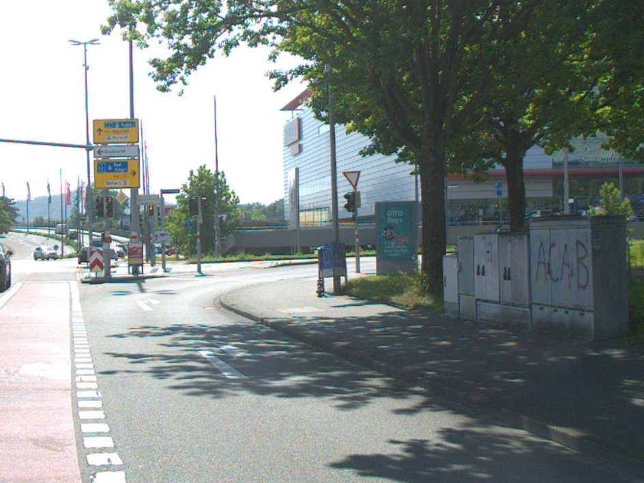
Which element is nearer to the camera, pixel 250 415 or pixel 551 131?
pixel 250 415

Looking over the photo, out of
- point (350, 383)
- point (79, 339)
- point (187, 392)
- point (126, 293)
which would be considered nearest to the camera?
point (187, 392)

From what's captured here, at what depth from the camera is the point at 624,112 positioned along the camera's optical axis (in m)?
37.3

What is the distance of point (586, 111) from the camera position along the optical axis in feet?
114

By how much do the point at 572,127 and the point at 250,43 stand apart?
14.0 m

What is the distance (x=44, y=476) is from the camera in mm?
7116

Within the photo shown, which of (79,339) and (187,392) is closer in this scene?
(187,392)

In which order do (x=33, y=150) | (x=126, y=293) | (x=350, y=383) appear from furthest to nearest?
(x=33, y=150)
(x=126, y=293)
(x=350, y=383)

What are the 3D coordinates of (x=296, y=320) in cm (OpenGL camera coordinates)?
(-49, -143, -2109)

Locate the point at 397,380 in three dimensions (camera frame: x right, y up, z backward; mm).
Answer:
(850, -1504, -12633)

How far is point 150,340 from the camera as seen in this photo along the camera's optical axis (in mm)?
17865

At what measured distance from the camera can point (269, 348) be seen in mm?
16370

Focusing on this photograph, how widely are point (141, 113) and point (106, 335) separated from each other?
28.8 m

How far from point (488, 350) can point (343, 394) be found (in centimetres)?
359

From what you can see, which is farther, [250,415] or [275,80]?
[275,80]

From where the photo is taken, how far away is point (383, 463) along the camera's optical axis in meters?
7.98

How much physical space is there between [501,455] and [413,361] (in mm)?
5490

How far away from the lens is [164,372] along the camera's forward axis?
517 inches

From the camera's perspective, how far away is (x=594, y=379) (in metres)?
11.6

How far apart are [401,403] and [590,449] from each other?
8.69 ft

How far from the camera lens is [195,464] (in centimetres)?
756

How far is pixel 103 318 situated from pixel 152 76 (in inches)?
222

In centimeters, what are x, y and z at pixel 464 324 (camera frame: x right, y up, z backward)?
(237, -132, -1864)
